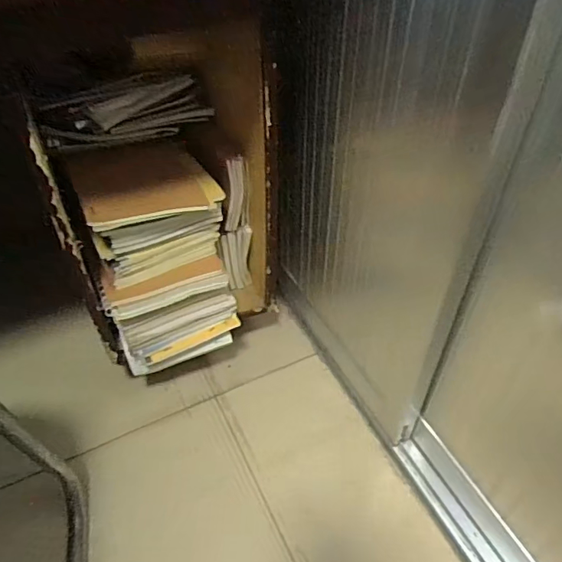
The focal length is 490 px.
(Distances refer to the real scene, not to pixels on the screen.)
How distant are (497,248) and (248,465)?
1.801 feet

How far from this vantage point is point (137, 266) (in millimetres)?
759

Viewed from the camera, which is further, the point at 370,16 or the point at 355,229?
the point at 355,229

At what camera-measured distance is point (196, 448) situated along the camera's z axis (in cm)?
85.6

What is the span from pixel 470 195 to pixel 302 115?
313 mm

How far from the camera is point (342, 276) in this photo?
825 millimetres

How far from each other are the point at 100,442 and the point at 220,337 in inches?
10.16

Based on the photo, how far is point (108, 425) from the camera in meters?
0.827

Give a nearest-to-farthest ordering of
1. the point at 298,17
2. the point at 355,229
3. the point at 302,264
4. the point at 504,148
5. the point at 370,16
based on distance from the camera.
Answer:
1. the point at 504,148
2. the point at 370,16
3. the point at 298,17
4. the point at 355,229
5. the point at 302,264

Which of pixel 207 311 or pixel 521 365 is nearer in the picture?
pixel 521 365

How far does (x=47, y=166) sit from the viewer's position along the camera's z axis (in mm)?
577

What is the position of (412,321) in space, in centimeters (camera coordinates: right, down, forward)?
(18.6, 5.7, 69.9)

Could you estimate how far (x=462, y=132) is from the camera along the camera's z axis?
19.11 inches

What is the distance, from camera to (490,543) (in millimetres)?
733

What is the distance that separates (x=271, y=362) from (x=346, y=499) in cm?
28.3

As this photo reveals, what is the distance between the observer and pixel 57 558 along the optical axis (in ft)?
2.501

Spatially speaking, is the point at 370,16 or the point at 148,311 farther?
the point at 148,311

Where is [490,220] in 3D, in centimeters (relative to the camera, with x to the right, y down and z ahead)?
(21.7, -6.3, 51.0)

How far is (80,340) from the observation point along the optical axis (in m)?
0.779

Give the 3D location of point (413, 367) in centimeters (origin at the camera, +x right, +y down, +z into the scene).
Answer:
(19.7, 13.0, 73.7)

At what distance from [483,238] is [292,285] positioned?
51.1cm

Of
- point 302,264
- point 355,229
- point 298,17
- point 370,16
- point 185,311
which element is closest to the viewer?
point 370,16

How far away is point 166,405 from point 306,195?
451mm
